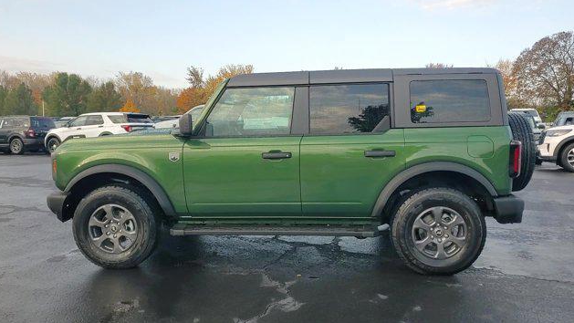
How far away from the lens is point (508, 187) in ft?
12.5

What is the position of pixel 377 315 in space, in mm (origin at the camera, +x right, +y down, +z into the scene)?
(701, 1192, 3130)

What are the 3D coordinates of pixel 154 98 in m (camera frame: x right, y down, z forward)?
(-23.94, -11.31, 72.97)

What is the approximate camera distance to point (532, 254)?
4.50 meters

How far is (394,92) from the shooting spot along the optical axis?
3.96 m

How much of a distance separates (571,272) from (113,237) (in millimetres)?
4568

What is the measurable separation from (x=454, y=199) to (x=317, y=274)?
4.90 ft

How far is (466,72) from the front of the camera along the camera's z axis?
396cm

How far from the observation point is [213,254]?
460cm

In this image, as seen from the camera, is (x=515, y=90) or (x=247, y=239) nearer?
(x=247, y=239)

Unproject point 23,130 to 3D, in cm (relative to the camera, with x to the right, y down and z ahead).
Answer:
(-1175, -140, 1796)

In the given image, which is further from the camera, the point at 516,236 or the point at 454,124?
the point at 516,236

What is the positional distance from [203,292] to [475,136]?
9.47 ft

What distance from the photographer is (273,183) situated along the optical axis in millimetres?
3945

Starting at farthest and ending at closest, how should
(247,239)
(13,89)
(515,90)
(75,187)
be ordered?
(13,89), (515,90), (247,239), (75,187)

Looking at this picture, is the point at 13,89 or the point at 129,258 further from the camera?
the point at 13,89

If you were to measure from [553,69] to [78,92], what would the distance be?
57.2 meters

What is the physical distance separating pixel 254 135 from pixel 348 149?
0.95 meters

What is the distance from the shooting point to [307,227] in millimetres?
3961

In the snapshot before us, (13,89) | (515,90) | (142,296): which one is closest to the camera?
(142,296)

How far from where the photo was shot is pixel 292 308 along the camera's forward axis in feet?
10.7

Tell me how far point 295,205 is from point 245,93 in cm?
125

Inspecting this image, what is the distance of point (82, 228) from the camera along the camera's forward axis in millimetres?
4123
